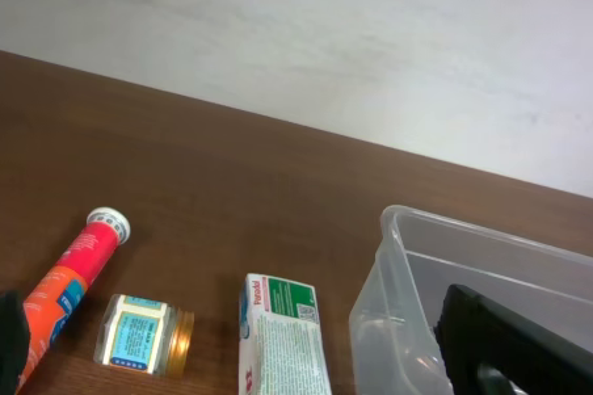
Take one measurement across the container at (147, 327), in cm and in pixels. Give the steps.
Real size ≈ 4.9 cm
Edges: (101, 326), (187, 345)
Apparent size = √((187 - 101)² + (345 - 326)²) = 88 px
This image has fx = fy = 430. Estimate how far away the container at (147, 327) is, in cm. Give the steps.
Distance = focal length × real size / apparent size = 430 × 4.9 / 88 = 23.9 cm
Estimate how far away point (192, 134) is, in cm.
52.6
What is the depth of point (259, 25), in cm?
56.8
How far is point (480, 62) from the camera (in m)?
0.568
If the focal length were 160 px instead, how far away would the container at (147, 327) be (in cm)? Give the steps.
Distance = focal length × real size / apparent size = 160 × 4.9 / 88 = 8.9 cm
